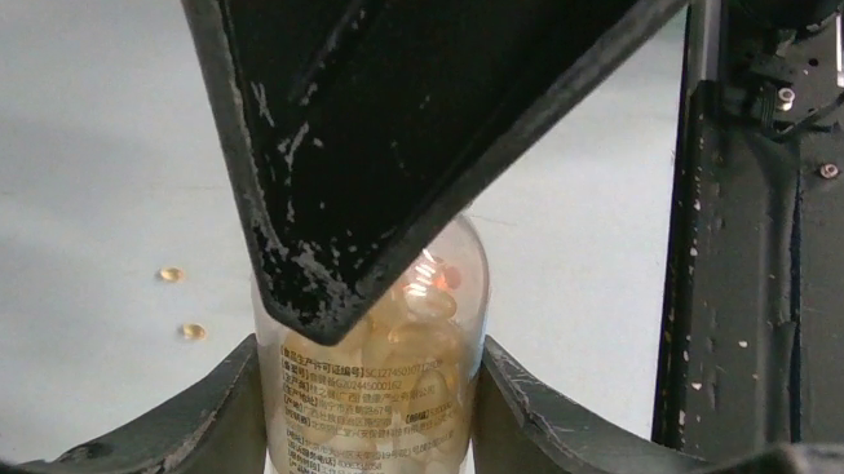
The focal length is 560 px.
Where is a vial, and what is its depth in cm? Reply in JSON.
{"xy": [366, 399], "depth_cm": 10.3}
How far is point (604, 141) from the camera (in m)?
0.378
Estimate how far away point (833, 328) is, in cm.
31.6
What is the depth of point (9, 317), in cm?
37.8
